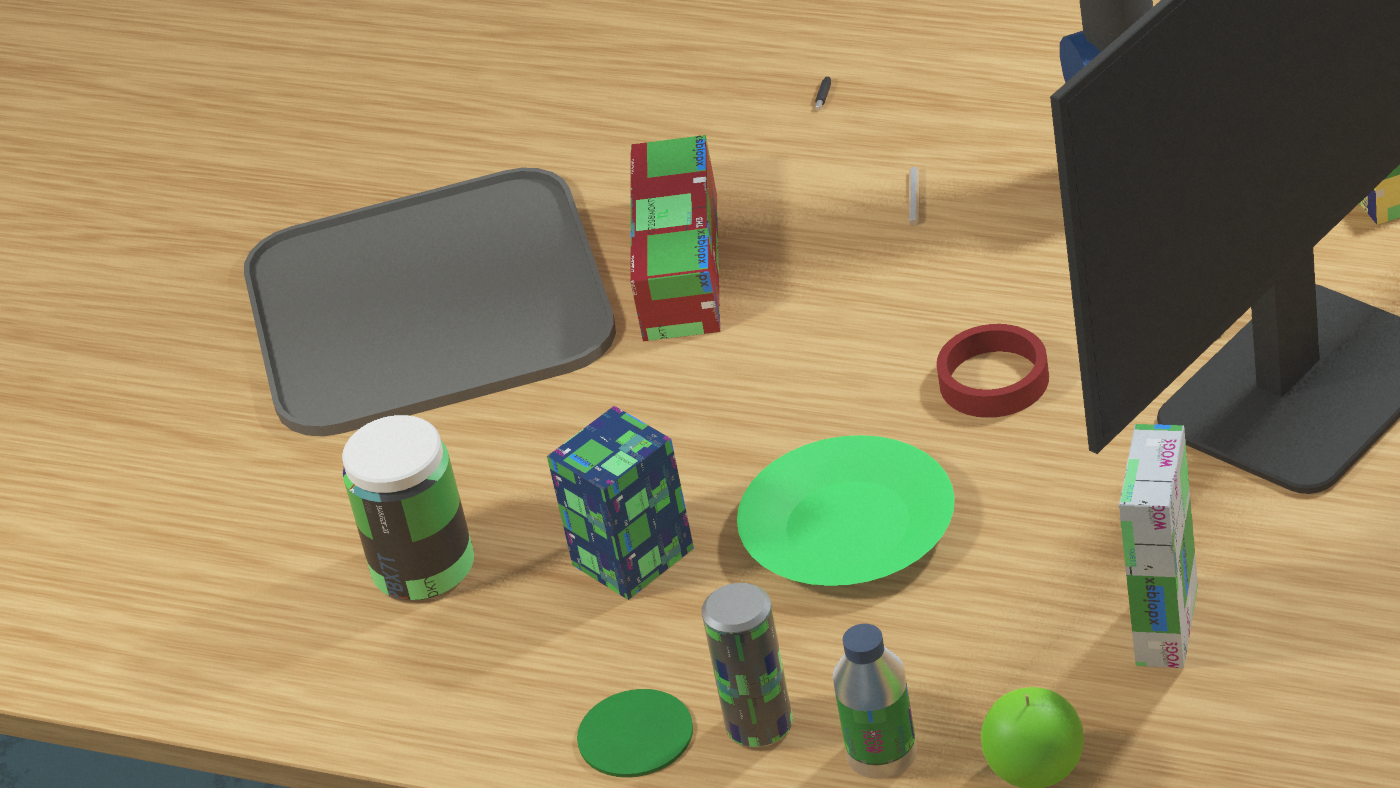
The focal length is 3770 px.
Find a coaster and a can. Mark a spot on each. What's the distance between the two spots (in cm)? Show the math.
Coaster: at (635, 733), depth ≈ 294.3 cm
Can: at (747, 664), depth ≈ 285.3 cm
Gap across the image ≈ 10.5 cm
Depth gap = 294.3 − 285.3 = 9.0 cm
Distance = √(gap across the image² + depth gap²) = √(10.5² + 9.0²) = 13.8 cm
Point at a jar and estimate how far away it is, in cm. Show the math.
Location: (407, 507)
Opposite edges: (382, 418), (433, 596)
Size in the image = √((433 − 382)² + (596 − 418)²) = 185 px
Physical size ≈ 15.3 cm
Depth = focal length × physical size / size in the image = 3770 × 15.3 / 185 = 311.8 cm
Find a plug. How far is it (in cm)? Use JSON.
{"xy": [823, 92], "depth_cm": 352.9}
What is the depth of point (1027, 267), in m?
3.306
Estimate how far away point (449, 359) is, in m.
3.324
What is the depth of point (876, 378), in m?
3.224
